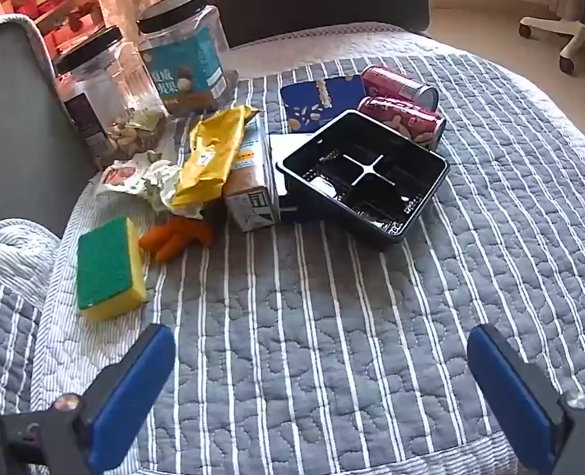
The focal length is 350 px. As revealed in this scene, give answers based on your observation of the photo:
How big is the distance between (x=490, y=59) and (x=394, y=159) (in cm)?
102.9

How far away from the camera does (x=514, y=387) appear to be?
0.07 m

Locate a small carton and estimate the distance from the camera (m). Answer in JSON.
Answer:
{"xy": [249, 182], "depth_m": 0.275}

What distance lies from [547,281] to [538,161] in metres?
0.15

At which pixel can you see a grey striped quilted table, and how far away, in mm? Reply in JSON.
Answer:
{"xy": [334, 355], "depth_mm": 235}

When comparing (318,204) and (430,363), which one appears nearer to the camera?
(430,363)

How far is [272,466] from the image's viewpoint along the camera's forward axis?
194 mm

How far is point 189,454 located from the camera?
0.665 feet

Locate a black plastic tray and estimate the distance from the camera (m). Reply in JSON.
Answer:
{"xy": [365, 171], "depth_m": 0.284}

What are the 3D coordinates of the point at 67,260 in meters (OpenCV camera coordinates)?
(-0.235, 0.025, 0.308)

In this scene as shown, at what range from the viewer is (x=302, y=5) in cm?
52.2

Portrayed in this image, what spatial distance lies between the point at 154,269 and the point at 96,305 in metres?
0.07

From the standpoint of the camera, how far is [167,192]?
287 millimetres

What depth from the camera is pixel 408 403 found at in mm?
205

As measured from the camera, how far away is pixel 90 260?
280 mm

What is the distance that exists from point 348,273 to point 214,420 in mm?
152

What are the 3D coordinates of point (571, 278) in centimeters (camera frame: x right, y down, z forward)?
(23.8, 3.7, 22.8)

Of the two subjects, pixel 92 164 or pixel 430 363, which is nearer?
pixel 430 363

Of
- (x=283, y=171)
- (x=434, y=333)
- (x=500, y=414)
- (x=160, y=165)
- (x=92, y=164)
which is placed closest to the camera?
(x=500, y=414)

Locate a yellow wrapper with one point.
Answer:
(210, 154)

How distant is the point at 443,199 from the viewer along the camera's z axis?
0.981 ft
